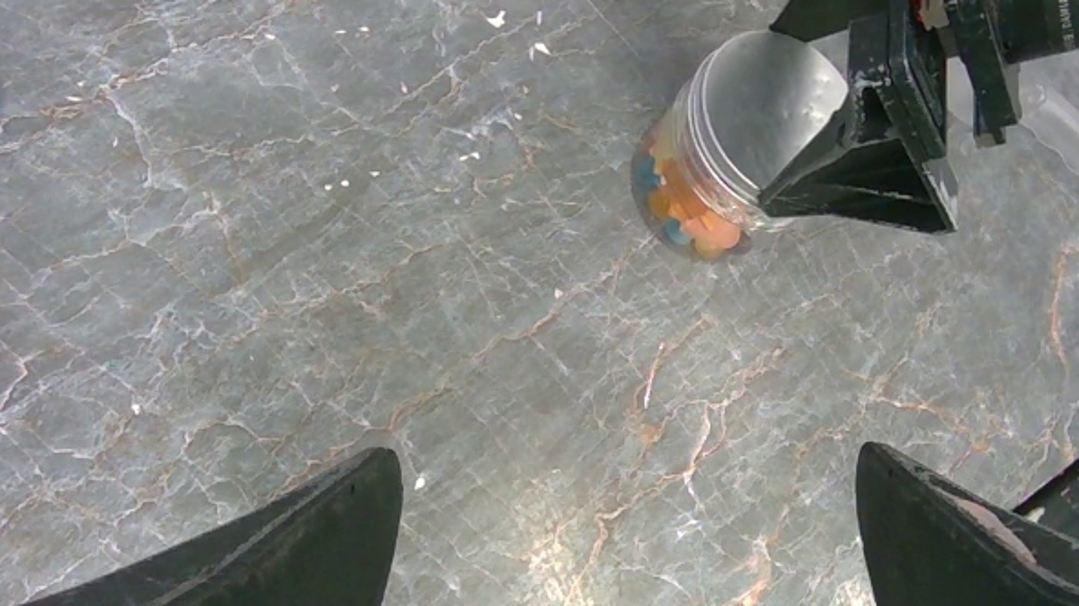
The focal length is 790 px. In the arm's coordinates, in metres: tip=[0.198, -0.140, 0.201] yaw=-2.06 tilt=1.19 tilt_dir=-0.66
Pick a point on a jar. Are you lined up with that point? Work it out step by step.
Jar: at (765, 92)
Where the gripper would land, going straight down: (449, 529)
Offset right in the picture ≈ 0.113 m
Offset up in the picture ≈ 0.184 m
Picture right, in the arm's axes = (cos(yaw), sin(yaw)) = (cos(-2.06), sin(-2.06)) = (-0.470, -0.883)
Picture up, in the arm's axes = (-sin(yaw), cos(yaw)) = (0.883, -0.470)
Move = offset right × picture right + offset up × picture up = 0.113 × (-0.470, -0.883) + 0.184 × (0.883, -0.470) = (0.109, -0.186) m
Goal = tip + move = (0.198, -0.140) + (0.109, -0.186) = (0.307, -0.326) m
Distance to move = √(0.109² + (-0.186)²) = 0.216 m
Lined up (within 0.02 m)? 0.216 ≥ 0.02, so no
